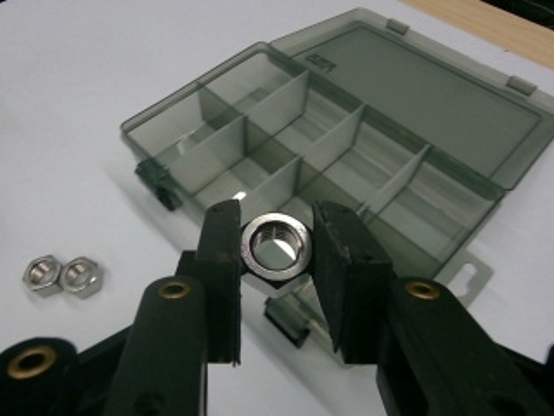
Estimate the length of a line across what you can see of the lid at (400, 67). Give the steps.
Actual size ~ 20.6 cm
Opposite edges: (320, 22), (543, 149)
Size in pixels = sqrt((543 - 320)**2 + (149 - 22)**2) = 257 px
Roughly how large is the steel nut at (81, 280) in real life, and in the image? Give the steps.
Actual size ~ 2.3 cm
Opposite edges: (81, 257), (81, 297)
Size in pixels = 297 - 257 = 40 px
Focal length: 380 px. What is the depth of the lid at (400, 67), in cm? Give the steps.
Distance from the camera = focal length * actual size / size in pixels = 380 * 20.6 / 257 = 30.5 cm
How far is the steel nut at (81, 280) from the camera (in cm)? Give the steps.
Distance from the camera = focal length * actual size / size in pixels = 380 * 2.3 / 40 = 21.8 cm
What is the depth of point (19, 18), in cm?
38.5
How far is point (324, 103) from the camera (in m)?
0.280
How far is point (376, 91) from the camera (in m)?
0.306
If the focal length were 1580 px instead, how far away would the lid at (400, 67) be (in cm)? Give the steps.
Distance from the camera = focal length * actual size / size in pixels = 1580 * 20.6 / 257 = 126.6 cm
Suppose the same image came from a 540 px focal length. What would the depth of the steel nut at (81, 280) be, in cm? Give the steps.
Distance from the camera = focal length * actual size / size in pixels = 540 * 2.3 / 40 = 31.1 cm
